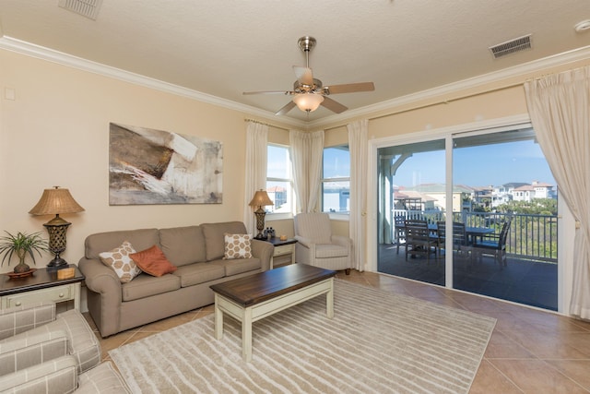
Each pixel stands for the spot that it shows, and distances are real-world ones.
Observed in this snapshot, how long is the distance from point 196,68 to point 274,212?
112 inches

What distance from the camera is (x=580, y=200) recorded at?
291 centimetres

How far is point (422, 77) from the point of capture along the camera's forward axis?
358 cm

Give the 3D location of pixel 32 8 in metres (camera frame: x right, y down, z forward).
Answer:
(-2.18, -1.56, 2.26)

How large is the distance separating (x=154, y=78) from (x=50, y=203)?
196 cm

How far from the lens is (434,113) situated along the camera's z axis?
4.02m

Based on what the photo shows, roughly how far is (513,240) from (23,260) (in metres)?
5.38

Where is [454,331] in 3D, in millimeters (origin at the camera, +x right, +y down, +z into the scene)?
(1568, 1327, 2688)

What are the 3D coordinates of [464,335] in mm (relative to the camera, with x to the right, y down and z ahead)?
(1622, 1326, 2613)

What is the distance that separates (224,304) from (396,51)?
123 inches

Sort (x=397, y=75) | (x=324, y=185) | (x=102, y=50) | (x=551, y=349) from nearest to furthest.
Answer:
(x=551, y=349)
(x=102, y=50)
(x=397, y=75)
(x=324, y=185)

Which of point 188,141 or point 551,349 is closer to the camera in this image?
point 551,349

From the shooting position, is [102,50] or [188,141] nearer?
[102,50]

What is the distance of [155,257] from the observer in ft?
10.2

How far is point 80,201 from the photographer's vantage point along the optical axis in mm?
3121

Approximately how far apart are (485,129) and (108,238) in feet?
16.0

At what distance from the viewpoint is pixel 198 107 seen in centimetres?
413

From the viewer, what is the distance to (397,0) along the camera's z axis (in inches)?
85.5

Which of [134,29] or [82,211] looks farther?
[82,211]

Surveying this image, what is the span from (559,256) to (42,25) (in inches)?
229

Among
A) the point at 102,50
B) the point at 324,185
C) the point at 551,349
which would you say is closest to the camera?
the point at 551,349

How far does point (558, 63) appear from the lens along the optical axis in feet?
9.95

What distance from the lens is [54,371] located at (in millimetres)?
1185
